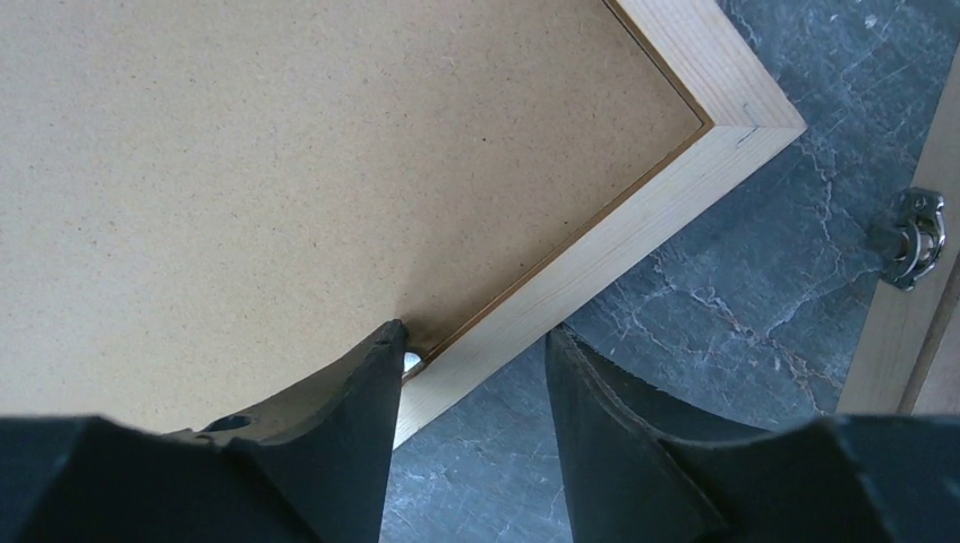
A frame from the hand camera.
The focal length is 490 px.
Before the grasp: does the metal clasp near column 910, row 231 fit within a 5 centimetres grip aperture? Reply YES or NO. -> YES
Along the viewing direction, how far away is the rail near column 635, row 215? Report lengths in centimeters. -> It's 13.5 centimetres away.
Estimate the real-world distance between the rail near column 635, row 215 and the metal clasp near column 910, row 231. Report lengths in centimeters. -> approx 6.5 centimetres
